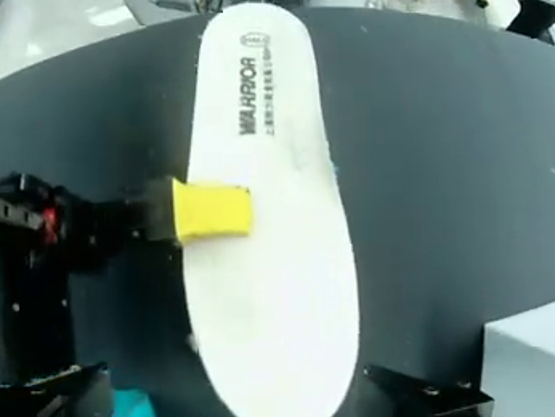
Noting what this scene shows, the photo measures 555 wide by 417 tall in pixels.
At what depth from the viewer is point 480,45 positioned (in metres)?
0.357

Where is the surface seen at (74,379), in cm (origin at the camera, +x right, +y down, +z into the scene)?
(-5.3, 4.4, 7.0)

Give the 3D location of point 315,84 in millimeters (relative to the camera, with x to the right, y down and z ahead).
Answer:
(22, -70, 181)

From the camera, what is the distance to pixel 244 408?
0.143 m

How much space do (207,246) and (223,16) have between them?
0.143 m

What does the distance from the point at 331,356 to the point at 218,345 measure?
0.055 metres

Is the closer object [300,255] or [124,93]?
[300,255]

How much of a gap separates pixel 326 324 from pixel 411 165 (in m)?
0.236

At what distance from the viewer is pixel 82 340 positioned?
1.012ft

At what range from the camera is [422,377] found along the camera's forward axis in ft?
1.031

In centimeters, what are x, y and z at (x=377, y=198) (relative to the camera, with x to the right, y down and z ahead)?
(10.1, -1.2, 33.1)

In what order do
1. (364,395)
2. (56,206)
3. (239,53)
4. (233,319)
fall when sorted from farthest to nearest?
(239,53)
(233,319)
(56,206)
(364,395)

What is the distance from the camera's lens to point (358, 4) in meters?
1.014

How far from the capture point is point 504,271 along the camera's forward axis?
1.073ft

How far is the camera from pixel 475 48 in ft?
1.167

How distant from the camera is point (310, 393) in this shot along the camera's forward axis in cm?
14.8

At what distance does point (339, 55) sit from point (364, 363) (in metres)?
0.327

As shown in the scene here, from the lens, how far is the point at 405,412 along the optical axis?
70 millimetres

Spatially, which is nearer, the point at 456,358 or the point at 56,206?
the point at 56,206

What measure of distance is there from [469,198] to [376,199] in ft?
0.375

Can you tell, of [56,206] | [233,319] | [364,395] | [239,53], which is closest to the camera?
[364,395]

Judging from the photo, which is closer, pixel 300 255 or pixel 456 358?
pixel 300 255

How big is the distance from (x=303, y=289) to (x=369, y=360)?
0.212 metres
